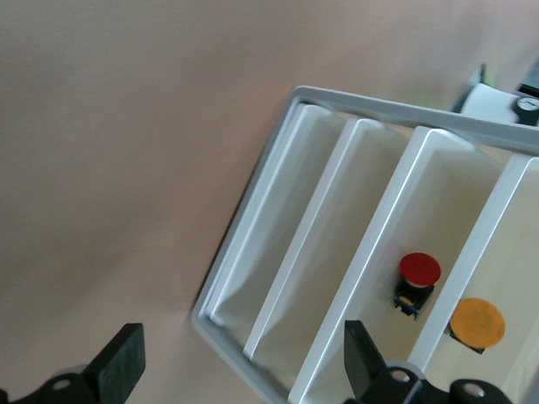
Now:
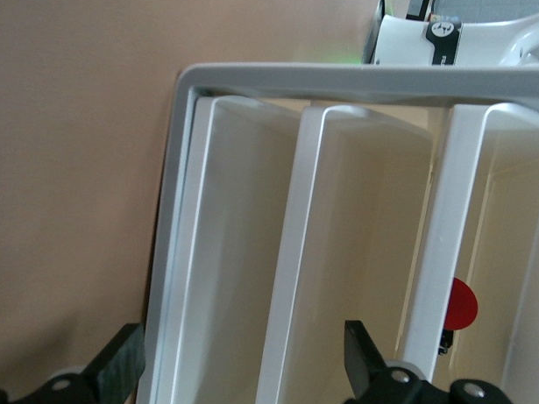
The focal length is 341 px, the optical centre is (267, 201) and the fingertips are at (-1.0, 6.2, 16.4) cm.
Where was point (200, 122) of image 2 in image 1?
[295, 117]
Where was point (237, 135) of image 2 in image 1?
[314, 130]
